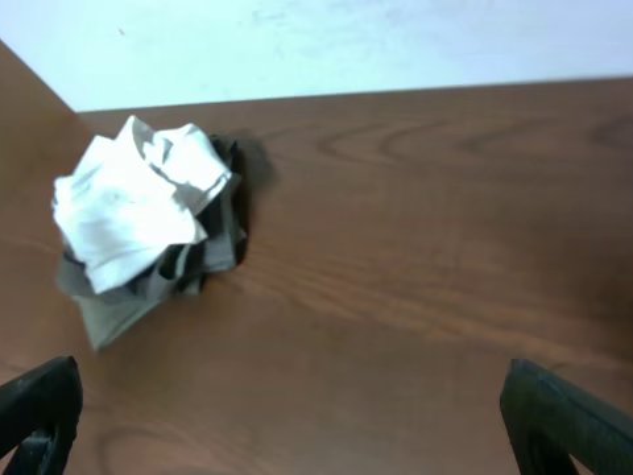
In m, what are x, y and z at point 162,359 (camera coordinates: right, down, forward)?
(-0.190, 0.150, 0.517)

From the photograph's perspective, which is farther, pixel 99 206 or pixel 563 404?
pixel 99 206

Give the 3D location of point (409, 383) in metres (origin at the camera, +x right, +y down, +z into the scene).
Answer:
(0.086, 0.136, 0.406)

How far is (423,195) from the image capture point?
1.670ft

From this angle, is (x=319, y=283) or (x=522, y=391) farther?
(x=319, y=283)

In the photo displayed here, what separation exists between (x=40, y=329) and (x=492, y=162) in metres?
0.673

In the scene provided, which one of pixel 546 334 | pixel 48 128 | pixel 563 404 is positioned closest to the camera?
pixel 563 404

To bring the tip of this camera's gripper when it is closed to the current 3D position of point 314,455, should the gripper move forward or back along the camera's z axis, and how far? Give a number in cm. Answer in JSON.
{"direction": "forward", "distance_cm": 30.5}

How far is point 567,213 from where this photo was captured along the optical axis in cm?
43.9

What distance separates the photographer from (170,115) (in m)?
0.812

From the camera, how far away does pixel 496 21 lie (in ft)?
1.596

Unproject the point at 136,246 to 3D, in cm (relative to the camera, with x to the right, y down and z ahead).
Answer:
(-21.6, 1.0, 50.1)

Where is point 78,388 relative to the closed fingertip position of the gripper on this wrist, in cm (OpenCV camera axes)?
(-4.8, 0.0, -0.1)

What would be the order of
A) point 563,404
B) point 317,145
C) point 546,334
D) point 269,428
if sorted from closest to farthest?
point 563,404 → point 546,334 → point 269,428 → point 317,145

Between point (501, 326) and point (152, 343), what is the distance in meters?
0.407

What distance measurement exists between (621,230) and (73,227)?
1.984ft

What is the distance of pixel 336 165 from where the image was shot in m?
0.584

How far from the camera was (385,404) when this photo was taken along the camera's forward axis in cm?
40.3

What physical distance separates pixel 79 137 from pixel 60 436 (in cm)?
97.8

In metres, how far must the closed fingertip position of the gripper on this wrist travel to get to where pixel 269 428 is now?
0.370

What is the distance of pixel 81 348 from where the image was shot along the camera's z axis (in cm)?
57.4

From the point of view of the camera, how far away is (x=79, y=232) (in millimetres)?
520

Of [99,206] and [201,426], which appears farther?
[99,206]

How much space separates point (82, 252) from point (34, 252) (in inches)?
11.72

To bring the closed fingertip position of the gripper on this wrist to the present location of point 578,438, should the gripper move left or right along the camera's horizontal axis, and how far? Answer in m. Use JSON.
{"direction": "right", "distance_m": 0.050}

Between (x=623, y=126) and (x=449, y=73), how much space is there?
20.4 cm

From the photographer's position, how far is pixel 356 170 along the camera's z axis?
567 millimetres
